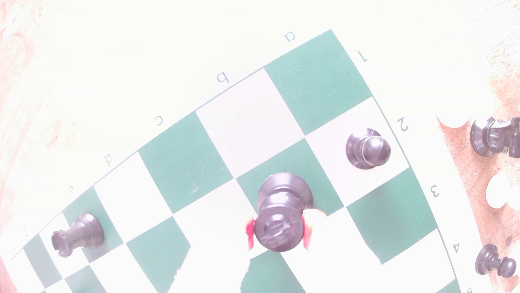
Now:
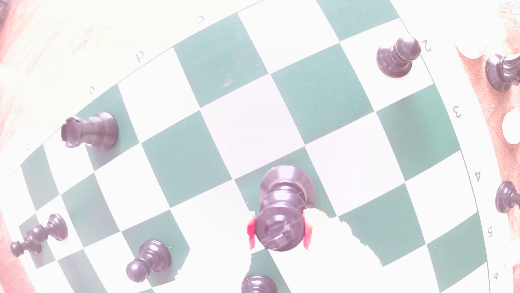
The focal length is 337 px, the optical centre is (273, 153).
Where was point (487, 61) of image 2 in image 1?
[473, 125]
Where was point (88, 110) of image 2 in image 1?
[73, 208]
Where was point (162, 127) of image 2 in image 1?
[141, 230]
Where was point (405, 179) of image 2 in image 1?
[378, 264]
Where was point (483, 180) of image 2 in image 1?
[461, 250]
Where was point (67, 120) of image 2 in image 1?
[55, 232]
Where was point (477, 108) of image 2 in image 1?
[458, 182]
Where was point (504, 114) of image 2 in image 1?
[489, 179]
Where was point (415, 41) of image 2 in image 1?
[384, 143]
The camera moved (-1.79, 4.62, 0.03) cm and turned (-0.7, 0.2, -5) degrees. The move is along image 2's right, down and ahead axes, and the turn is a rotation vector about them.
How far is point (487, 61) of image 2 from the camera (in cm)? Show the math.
Same point in image 1: (473, 125)
Lens distortion: too large to triangulate
Estimated depth ≈ 14.5 cm
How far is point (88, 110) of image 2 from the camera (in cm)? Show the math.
Same point in image 1: (73, 208)
Lens distortion: too large to triangulate
Estimated depth ≈ 16.6 cm
